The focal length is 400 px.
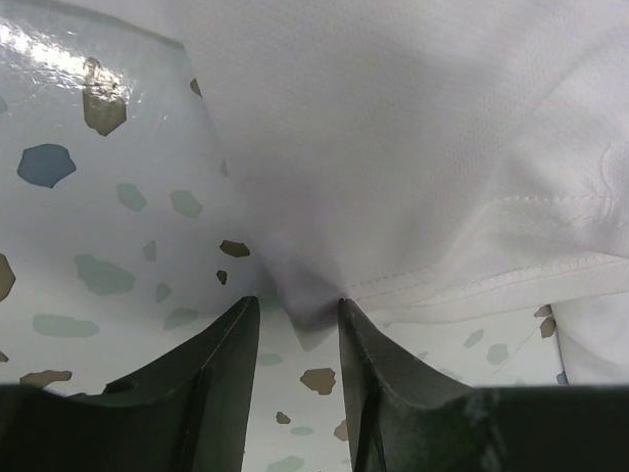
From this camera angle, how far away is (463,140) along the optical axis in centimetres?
11.0

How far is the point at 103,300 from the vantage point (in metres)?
0.138

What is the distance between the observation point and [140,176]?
4.73 inches

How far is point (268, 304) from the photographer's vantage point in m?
0.152

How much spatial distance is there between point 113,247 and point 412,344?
12.7 centimetres

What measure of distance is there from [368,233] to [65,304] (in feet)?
0.349

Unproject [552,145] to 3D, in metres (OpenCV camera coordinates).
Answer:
(0.070, -0.027, 0.116)

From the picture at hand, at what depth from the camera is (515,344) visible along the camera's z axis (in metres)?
0.189

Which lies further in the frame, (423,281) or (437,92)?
(423,281)

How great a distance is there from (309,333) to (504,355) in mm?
102

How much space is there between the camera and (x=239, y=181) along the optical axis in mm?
116

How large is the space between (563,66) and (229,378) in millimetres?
114

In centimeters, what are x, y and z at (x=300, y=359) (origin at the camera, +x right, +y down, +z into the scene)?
(-0.6, 5.2, 16.8)

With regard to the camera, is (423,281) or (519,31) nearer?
(519,31)

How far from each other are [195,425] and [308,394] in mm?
121

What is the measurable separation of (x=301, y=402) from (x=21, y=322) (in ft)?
0.378

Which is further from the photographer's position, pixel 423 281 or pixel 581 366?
pixel 581 366

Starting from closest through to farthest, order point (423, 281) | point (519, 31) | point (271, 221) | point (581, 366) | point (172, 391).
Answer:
point (172, 391)
point (519, 31)
point (271, 221)
point (423, 281)
point (581, 366)

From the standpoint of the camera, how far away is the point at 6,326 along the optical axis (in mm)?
136

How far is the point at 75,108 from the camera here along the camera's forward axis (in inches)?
4.27

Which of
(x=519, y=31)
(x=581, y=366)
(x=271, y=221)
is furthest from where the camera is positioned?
(x=581, y=366)

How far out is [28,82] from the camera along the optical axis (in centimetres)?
10.4

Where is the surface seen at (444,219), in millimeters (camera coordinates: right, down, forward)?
(42, -5, 129)
